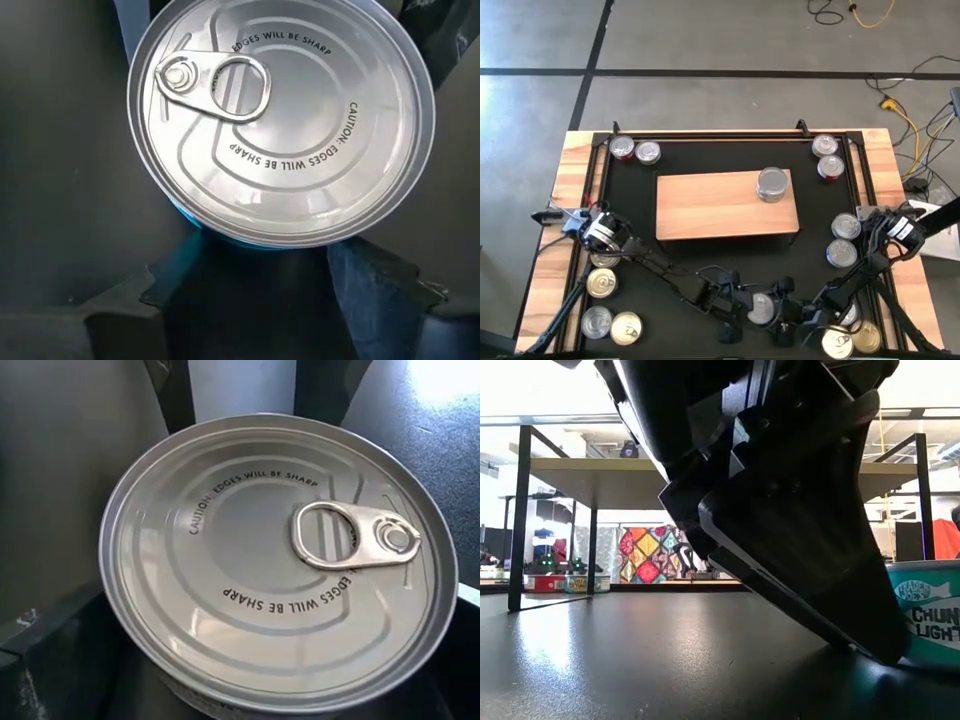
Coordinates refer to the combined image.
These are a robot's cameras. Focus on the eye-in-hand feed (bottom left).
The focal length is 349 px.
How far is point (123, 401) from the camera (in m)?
0.191
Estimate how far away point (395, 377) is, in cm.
20.6
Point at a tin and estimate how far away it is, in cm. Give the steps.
Position in the image: (280, 558)
Edges: (100, 566), (456, 566)
Apparent size = 456 - 100 = 356 px
Real size ≈ 8.4 cm
Depth = focal length · real size / apparent size = 349 · 8.4 / 356 = 8.2 cm
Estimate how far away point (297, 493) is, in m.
0.094
